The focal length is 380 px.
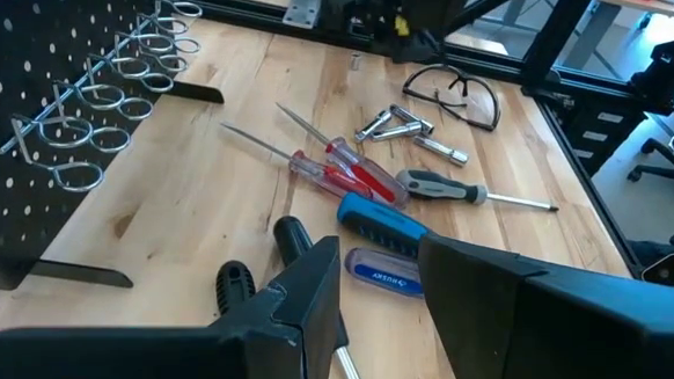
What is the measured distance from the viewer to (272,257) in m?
0.33

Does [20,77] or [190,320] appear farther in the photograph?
[190,320]

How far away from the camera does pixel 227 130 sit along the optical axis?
1.451 ft

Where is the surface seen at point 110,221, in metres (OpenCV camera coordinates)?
(-0.197, 0.028, 0.330)

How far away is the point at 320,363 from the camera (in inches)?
3.02

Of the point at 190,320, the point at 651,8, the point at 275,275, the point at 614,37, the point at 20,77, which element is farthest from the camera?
the point at 614,37

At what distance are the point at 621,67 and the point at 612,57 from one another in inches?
6.47

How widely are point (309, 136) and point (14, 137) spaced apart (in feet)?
0.93

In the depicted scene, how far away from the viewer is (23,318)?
265mm

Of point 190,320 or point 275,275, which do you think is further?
point 275,275

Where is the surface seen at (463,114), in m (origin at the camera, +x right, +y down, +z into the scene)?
(0.191, -0.113, 0.557)

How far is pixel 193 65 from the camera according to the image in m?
0.53

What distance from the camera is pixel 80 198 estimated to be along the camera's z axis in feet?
1.01

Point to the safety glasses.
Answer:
(453, 93)

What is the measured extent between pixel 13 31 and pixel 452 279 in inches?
10.90

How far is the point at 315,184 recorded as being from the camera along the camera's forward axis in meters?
0.40

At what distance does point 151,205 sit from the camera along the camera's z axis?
349 millimetres

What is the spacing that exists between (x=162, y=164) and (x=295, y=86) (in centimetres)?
22.5
